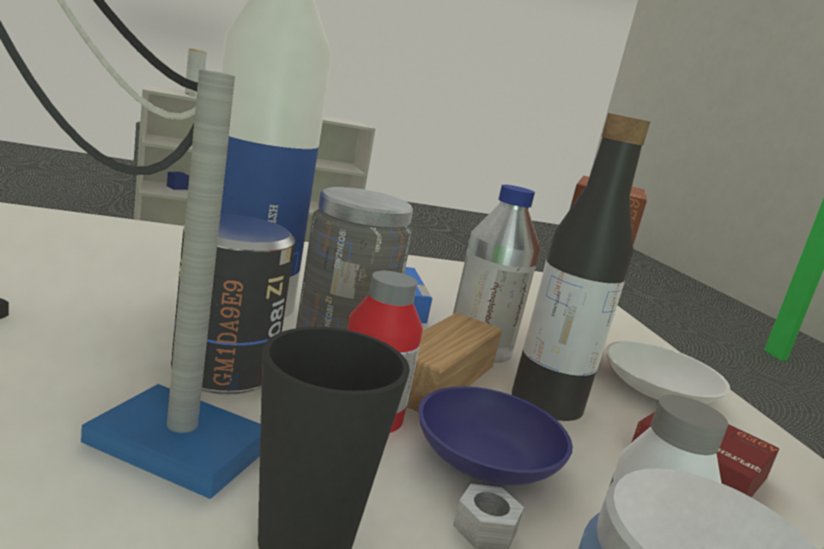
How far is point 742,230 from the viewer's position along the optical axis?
407.9cm

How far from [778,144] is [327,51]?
4119 millimetres

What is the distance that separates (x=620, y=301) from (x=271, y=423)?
345.5 cm

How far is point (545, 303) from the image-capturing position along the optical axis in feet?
1.590

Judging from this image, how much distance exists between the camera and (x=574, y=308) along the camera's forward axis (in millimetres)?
470

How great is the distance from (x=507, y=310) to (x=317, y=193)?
1.791m

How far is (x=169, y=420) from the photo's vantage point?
36.2cm

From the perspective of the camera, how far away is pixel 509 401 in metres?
0.462

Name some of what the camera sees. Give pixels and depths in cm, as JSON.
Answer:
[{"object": "cup", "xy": [323, 433], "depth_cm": 26.7}, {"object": "nut", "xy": [483, 524], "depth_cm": 33.6}]

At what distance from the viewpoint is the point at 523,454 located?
43.2 cm

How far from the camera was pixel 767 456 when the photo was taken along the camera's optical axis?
0.447m

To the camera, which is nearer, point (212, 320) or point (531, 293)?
point (212, 320)

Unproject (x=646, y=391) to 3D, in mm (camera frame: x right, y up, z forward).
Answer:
(203, -101, 552)

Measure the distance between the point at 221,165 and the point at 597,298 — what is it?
0.925ft

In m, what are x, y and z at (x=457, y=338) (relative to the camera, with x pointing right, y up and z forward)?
(0.037, -0.051, 0.513)

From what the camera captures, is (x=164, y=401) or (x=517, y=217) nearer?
(x=164, y=401)

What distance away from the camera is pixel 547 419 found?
1.456 ft

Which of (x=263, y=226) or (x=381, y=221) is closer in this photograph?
(x=263, y=226)
